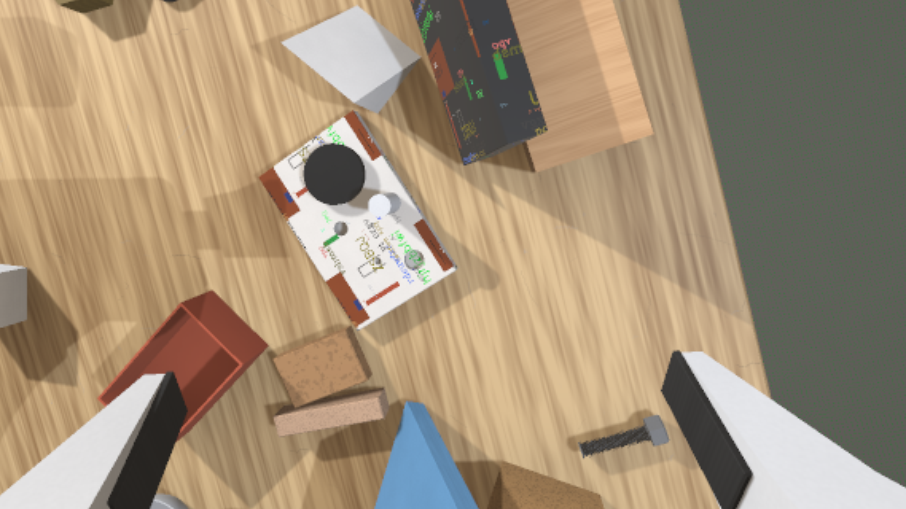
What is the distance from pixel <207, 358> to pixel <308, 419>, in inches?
3.2 inches
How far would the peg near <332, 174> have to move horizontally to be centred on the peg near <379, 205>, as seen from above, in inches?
1.5 inches
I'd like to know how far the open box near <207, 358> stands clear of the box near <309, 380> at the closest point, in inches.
0.4 inches
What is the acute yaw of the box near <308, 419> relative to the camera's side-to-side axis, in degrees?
13°
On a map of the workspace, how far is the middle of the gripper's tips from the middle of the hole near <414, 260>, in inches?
1.7 inches
